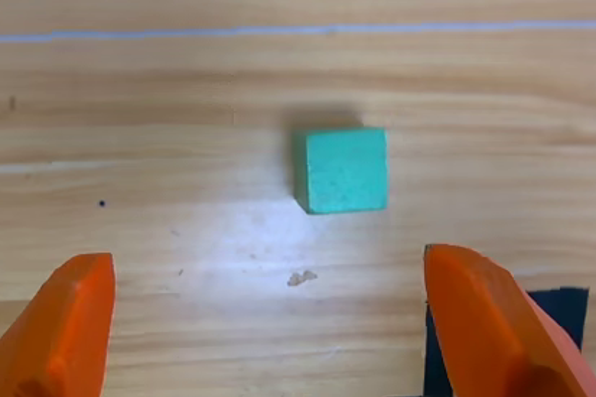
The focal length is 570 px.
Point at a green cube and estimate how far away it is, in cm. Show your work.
Location: (341, 169)
Edge pixels: (337, 129), (340, 213)
Apparent size = sqrt((340 - 337)**2 + (213 - 129)**2) = 84 px
Actual size ~ 4.1 cm
Distance = focal length * actual size / apparent size = 570 * 4.1 / 84 = 27.8 cm
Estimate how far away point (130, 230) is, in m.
0.322
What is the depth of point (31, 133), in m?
0.306
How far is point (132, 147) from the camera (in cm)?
31.1
